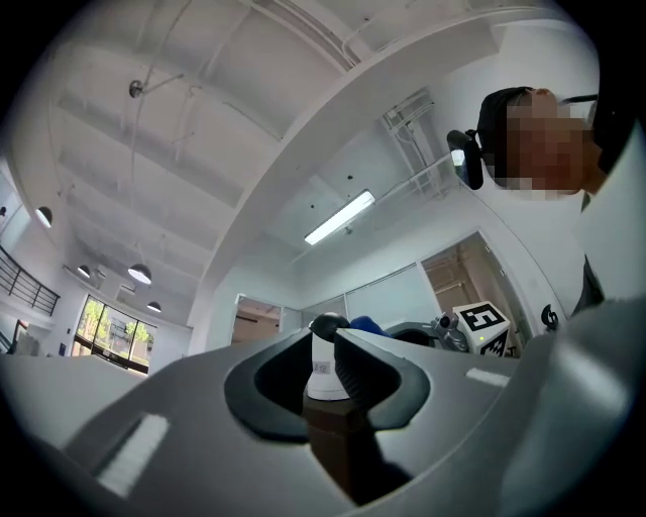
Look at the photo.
### which is nearer, the point at x=201, y=176 or the point at x=212, y=223
point at x=201, y=176

### How far does the camera sit from the point at x=394, y=234, in feet? Digits only.
8.1

### Any idea how far the point at x=290, y=289 is from the point at x=228, y=341, in feet? Digits only.
5.2

### Hey, which is nearer the camera, the point at x=290, y=289 or the point at x=228, y=341?
point at x=228, y=341

### How far does the point at x=349, y=276 lie from the point of view of this shot, in feet? Digits only.
8.9

